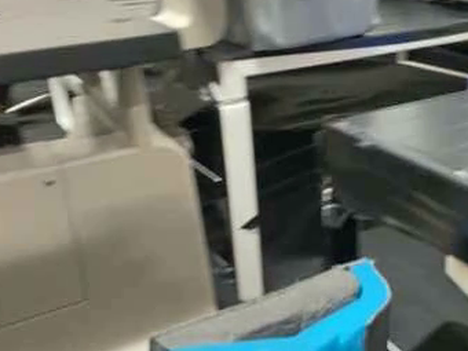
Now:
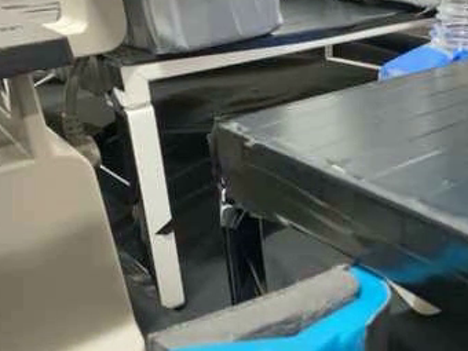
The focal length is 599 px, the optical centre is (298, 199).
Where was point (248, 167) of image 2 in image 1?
[358, 168]
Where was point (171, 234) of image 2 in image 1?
[256, 230]
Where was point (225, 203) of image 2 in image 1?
[328, 202]
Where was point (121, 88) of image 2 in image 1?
[217, 83]
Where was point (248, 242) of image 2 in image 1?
[343, 243]
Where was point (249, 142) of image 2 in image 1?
[361, 143]
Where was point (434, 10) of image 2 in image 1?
out of view
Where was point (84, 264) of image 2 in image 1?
[172, 253]
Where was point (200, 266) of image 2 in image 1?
[276, 263]
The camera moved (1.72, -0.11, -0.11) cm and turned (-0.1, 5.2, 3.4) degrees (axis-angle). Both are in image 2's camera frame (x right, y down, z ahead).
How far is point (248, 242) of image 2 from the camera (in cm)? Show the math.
Match in image 1: (343, 243)
Lens distortion: small
Without the rotation = (343, 243) rotated by (0.1, -5.2, -3.4) degrees = (291, 241)
Parallax in x = 291 − 248 = 43 px
Pixels from centre = 291 − 298 = -7 px
Depth = (focal length × move right − pixels from centre × move ahead) ÷ parallax = (599 × 1.72 − (-7) × (-0.11)) ÷ 43 = (1030.28 − 0.77) ÷ 43 = 1029.51 ÷ 43 = 23.9 cm
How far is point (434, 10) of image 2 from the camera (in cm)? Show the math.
Match in image 1: out of view, so can't triangulate
Depth by eye ≈ 42.2 cm
